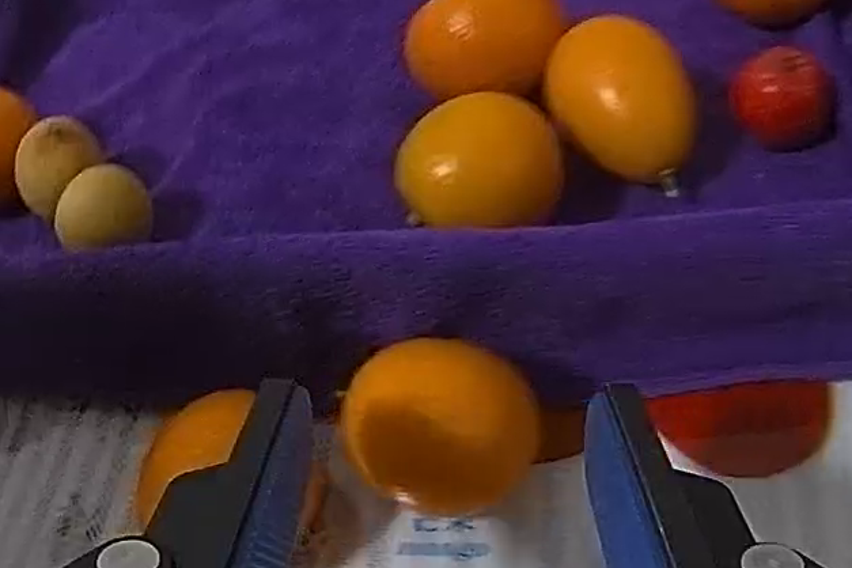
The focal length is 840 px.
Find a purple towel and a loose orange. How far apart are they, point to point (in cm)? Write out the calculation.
Purple towel: pixel (214, 83), depth ≈ 25.6 cm
Loose orange: pixel (440, 423), depth ≈ 13.3 cm
Offset across the image ≈ 10.2 cm
Depth offset = 25.6 - 13.3 = 12.3 cm
Distance = √(offset across the image² + depth offset²) = √(10.2² + 12.3²) = 16.0 cm
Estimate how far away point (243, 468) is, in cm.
9.3
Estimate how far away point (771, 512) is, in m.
0.134
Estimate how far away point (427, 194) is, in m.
0.172
